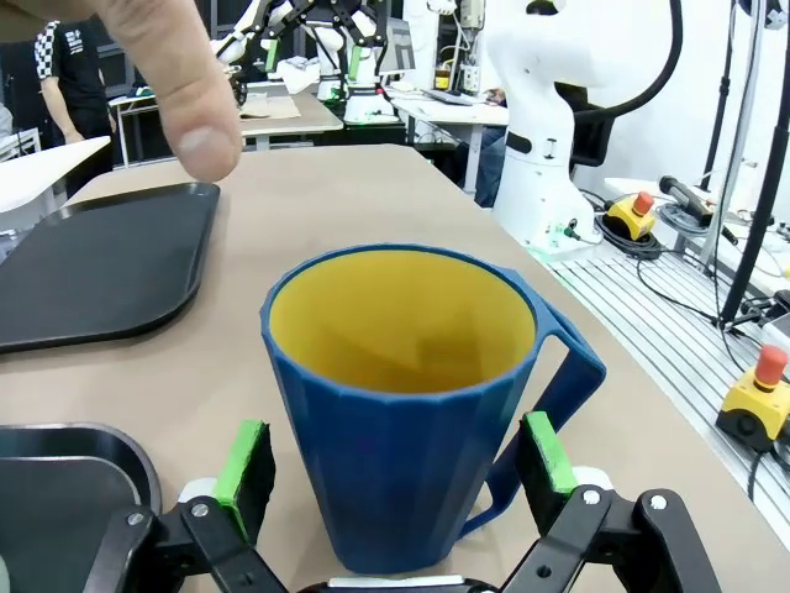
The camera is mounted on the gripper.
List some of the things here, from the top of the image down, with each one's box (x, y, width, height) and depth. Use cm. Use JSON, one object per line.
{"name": "white table", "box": [241, 91, 102, 60], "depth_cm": 166.9}
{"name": "white table", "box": [391, 94, 118, 102], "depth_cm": 181.3}
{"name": "white table", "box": [109, 95, 49, 73], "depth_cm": 324.9}
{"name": "white table", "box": [0, 136, 110, 95], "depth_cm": 63.3}
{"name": "white table", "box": [605, 178, 185, 117], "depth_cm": 70.4}
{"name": "black tray", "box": [0, 183, 220, 170], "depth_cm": 37.1}
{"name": "blue mug", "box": [260, 245, 346, 329], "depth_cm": 17.5}
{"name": "black tray", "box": [0, 424, 162, 169], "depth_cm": 17.3}

